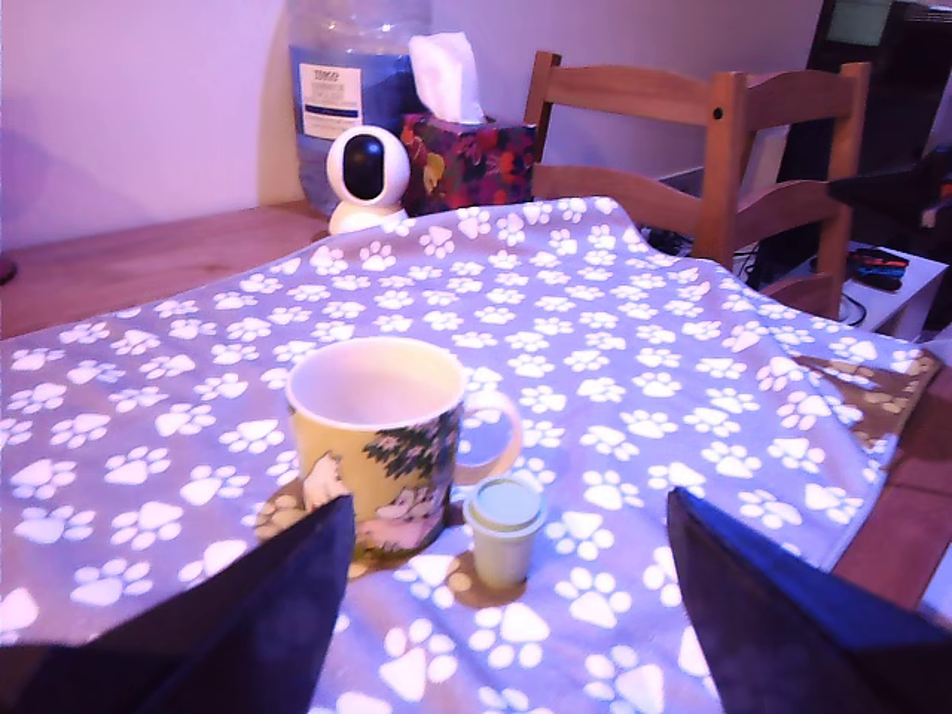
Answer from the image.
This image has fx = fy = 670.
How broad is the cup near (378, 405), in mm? Around 97 mm.
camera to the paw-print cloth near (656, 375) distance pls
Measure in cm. Around 48.3 cm.
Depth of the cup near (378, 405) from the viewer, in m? Around 0.354 m.
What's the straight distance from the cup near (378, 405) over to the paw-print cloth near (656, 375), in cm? Around 22.2 cm.
